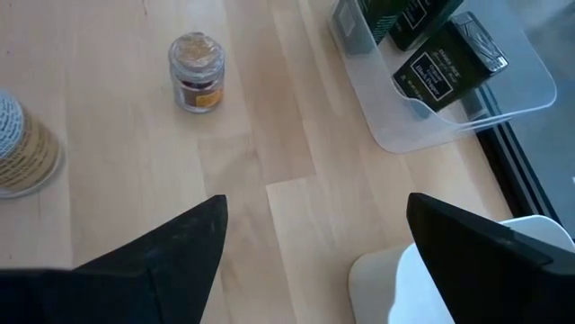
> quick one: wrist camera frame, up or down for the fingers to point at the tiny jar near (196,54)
Direction: up.
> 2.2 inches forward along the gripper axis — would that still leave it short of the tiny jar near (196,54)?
Yes
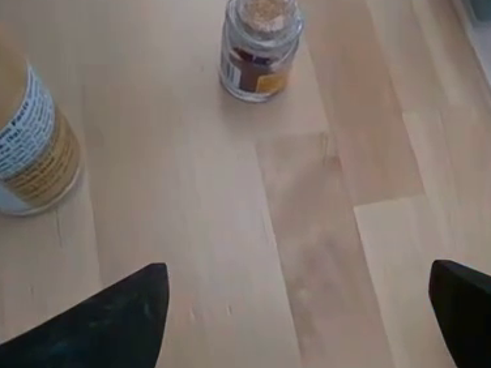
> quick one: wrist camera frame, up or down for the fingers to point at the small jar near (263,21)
Direction: up.
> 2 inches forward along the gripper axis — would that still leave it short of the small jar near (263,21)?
Yes
